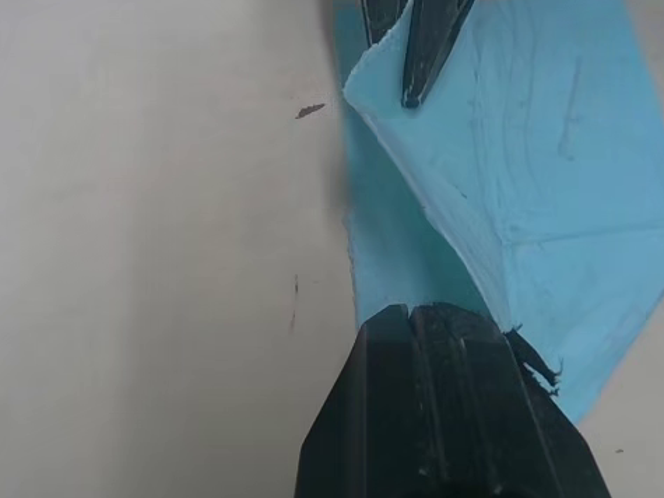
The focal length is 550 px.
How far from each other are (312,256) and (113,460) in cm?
5.5

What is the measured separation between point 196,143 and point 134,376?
0.192 ft

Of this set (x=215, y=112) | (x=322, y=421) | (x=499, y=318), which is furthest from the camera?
(x=215, y=112)

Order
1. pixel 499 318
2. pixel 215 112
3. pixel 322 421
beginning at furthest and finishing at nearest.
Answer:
pixel 215 112 > pixel 499 318 > pixel 322 421

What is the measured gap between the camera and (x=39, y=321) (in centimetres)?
11.9

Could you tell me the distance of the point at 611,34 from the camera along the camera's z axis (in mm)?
141

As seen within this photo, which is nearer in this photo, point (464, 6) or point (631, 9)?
point (464, 6)

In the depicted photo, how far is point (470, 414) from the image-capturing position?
0.06 metres

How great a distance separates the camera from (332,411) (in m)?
0.07

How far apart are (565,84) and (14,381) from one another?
13.9 centimetres

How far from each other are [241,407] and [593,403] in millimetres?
66

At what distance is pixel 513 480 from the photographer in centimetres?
5.4

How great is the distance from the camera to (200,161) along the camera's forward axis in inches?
5.36

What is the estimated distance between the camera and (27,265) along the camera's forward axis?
12.5cm

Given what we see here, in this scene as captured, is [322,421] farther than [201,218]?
No

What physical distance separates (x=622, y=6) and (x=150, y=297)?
0.14 metres

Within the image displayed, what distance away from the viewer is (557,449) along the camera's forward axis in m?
0.06

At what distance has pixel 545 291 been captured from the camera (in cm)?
10.3

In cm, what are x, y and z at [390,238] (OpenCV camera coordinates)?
(1.2, -0.2, 11.2)

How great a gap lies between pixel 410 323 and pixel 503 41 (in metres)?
0.09

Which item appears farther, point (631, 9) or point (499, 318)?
point (631, 9)

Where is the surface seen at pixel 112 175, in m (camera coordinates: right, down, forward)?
(-0.052, -0.017, 0.136)

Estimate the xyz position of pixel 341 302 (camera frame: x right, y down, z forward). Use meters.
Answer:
(0.002, 0.011, 0.112)
